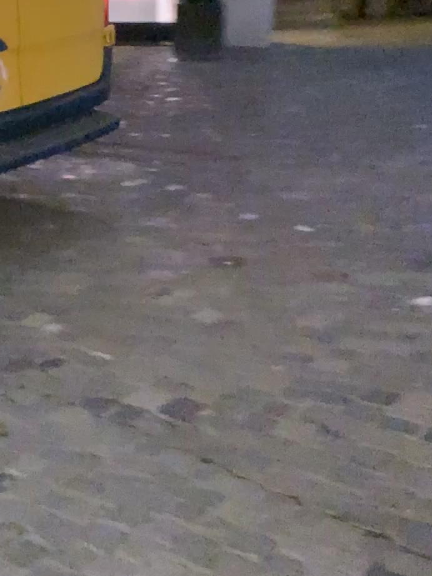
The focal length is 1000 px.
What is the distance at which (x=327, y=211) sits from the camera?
4.71m

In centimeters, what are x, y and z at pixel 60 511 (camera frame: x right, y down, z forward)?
(-37, 54, 237)

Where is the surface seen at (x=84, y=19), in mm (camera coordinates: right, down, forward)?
(-547, -1118, 4100)

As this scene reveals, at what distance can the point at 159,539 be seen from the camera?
7.46ft

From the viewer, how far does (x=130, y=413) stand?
9.40 feet

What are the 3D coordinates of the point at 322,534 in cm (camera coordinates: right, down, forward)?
(24, 56, 231)

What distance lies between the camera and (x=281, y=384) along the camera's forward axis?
3.02m

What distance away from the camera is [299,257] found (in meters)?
4.06

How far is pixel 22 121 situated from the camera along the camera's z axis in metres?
3.94

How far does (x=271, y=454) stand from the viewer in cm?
265

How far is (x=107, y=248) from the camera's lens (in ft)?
13.7

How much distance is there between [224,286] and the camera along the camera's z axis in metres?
3.76
